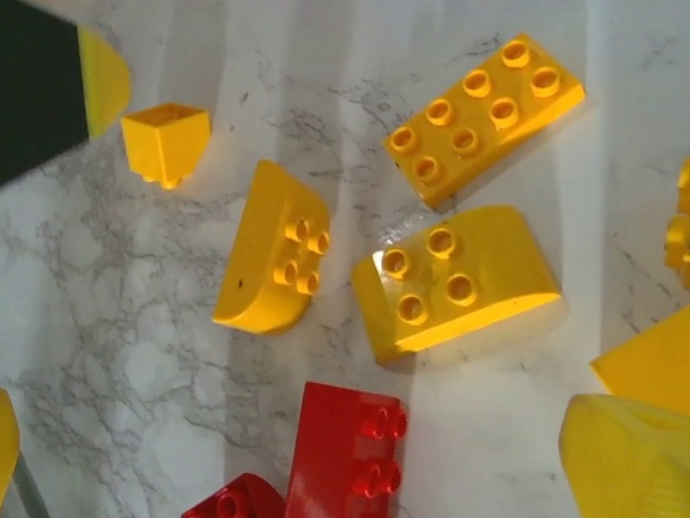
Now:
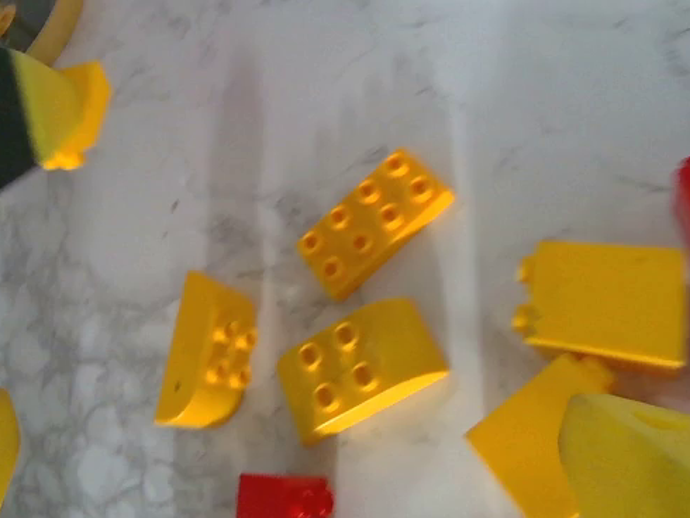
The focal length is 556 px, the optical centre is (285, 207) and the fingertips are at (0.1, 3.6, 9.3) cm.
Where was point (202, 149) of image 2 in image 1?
[278, 37]
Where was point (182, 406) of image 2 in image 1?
[244, 305]
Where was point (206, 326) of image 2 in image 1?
[277, 221]
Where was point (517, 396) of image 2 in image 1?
[673, 322]
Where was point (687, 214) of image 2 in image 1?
out of view
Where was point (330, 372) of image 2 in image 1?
[418, 282]
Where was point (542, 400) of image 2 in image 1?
out of view
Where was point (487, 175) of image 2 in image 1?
[631, 69]
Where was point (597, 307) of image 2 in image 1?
out of view
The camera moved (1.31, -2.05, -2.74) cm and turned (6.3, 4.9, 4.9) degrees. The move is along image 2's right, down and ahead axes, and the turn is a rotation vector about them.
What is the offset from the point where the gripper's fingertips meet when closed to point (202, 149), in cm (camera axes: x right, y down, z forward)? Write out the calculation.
Same point in image 1: (278, 37)
Lens distortion: small
With the camera's turn undone = (278, 37) rotated by (-6.3, -4.9, -4.9) degrees = (219, 104)
Disparity in y = 104 − 149 = -45 px
Pixels from centre = 104 − 207 = -103 px
Depth = (focal length × move down − pixels from centre × move ahead) / disparity = (556 × (-2.05) − (-103) × (-2.74)) / (-45) = (-1139.8 − 282.22) / (-45) = -1422.02 / (-45) = 31.6 cm
Right of the camera = (x − centre x) × depth / focal length = (202 − 285) × 31.6 / 556 = -4.7 cm
Down from the camera = (y − centre y) × depth / focal length = (149 − 207) × 31.6 / 556 = -3.3 cm
Offset = (right, down, depth) − fingertips = (-4.7, -3.3, 31.6) − (0.1, 3.6, 9.3) = (-4.8, -6.9, 22.3) cm
Between the fingers? no
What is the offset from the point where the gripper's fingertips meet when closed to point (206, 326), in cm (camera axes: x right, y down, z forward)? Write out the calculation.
Same point in image 1: (277, 221)
Lens distortion: small
With the camera's turn undone = (277, 221) rotated by (-6.3, -4.9, -4.9) degrees = (233, 285)
Disparity in y = 285 − 326 = -41 px
Pixels from centre = 285 − 207 = 78 px
Depth = (focal length × move down − pixels from centre × move ahead) / disparity = (556 × (-2.05) − 78 × (-2.74)) / (-41) = (-1139.8 − (-213.72)) / (-41) = -926.08 / (-41) = 22.6 cm
Right of the camera = (x − centre x) × depth / focal length = (206 − 285) × 22.6 / 556 = -3.2 cm
Down from the camera = (y − centre y) × depth / focal length = (326 − 207) × 22.6 / 556 = 4.8 cm
Offset = (right, down, depth) − fingertips = (-3.2, 4.8, 22.6) − (0.1, 3.6, 9.3) = (-3.3, 1.2, 13.3) cm
Between the fingers? no
